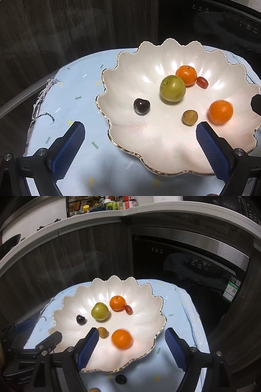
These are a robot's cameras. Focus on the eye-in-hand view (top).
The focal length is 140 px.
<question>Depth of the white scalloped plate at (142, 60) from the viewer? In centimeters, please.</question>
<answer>Approximately 29.7 cm.</answer>
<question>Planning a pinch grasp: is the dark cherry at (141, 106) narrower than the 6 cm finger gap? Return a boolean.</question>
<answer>true</answer>
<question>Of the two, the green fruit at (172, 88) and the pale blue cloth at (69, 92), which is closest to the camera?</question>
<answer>That's the green fruit.</answer>
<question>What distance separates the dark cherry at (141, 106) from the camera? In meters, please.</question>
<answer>Estimated at 0.232 m.</answer>
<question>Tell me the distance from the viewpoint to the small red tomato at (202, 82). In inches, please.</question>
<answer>Approximately 10.9 in.</answer>
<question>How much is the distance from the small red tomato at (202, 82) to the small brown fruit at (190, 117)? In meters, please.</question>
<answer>Around 0.101 m, point to point.</answer>
